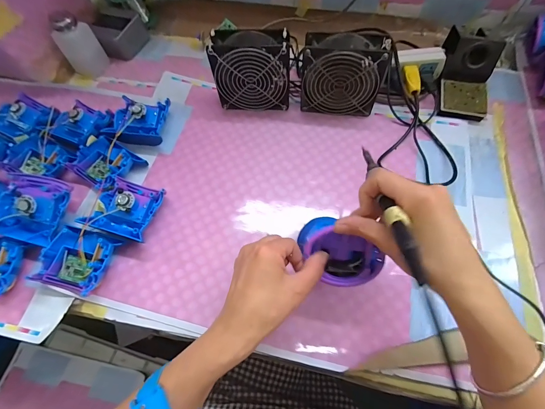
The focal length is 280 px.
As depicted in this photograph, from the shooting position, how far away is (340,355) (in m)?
0.315

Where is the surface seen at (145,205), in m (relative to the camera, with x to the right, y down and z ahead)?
(-0.177, 0.002, 0.385)

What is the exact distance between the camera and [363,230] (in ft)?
0.835

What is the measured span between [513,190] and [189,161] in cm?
48.5

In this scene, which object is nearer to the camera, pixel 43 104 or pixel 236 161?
pixel 236 161

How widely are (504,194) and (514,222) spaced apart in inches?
1.67

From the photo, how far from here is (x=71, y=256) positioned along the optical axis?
0.359m

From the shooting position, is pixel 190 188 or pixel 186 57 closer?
pixel 190 188

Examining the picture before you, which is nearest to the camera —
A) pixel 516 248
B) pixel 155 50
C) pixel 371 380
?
pixel 371 380

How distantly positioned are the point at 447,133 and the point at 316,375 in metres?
0.465

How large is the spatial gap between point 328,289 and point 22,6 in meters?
0.638

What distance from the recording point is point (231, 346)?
0.238m

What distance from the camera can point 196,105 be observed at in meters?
0.508

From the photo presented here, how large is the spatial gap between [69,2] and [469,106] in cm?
72.9

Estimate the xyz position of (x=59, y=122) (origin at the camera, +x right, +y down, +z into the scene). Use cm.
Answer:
(-34.7, -13.4, 45.2)

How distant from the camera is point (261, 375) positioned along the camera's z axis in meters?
0.452

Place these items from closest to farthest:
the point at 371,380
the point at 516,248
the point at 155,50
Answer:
the point at 371,380 → the point at 516,248 → the point at 155,50

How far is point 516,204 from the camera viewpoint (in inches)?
15.24

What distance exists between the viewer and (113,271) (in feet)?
1.221

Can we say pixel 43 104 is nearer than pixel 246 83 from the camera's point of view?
No

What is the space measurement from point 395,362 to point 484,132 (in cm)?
37.8

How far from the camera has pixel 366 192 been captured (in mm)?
250

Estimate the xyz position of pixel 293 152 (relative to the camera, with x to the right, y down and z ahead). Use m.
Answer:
(0.033, -0.085, 0.449)
